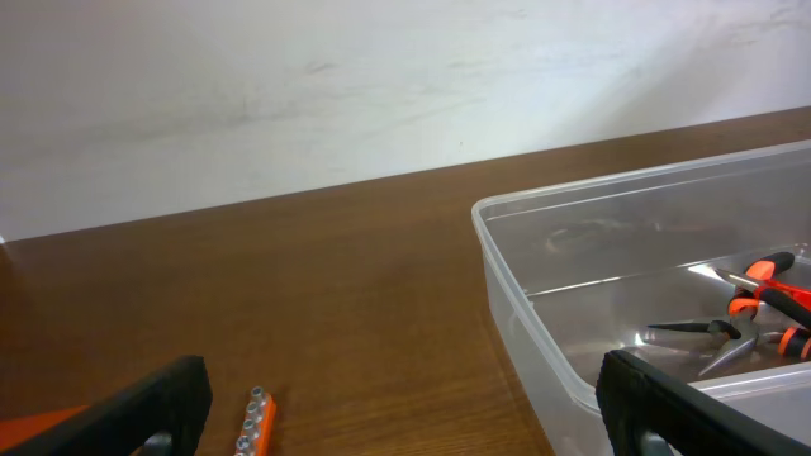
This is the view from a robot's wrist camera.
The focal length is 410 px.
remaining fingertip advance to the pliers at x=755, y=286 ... 18 centimeters.
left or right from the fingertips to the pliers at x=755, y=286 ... Right.
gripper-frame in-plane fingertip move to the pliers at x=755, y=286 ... Right: 26 centimeters; down: 10 centimeters.
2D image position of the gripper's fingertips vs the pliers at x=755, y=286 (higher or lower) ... Lower.
